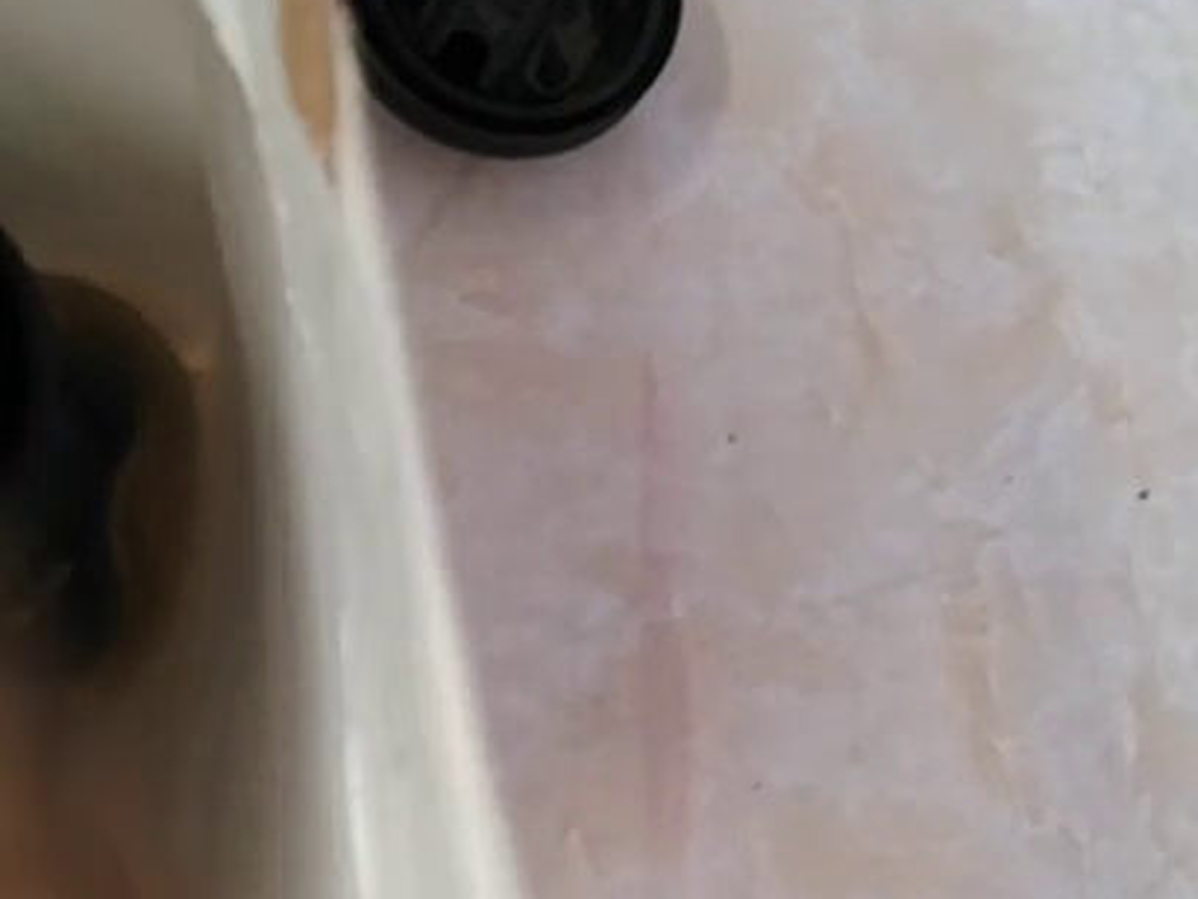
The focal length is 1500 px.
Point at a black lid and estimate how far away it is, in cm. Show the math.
Location: (509, 10)
Opposite edges: (356, 23), (679, 23)
Apparent span = 679 − 356 = 323 px
True span ≈ 8.4 cm
Distance from the camera = focal length × true span / apparent span = 1500 × 8.4 / 323 = 39.0 cm
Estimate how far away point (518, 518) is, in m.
0.372
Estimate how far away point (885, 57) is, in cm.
41.9
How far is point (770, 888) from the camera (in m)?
0.361
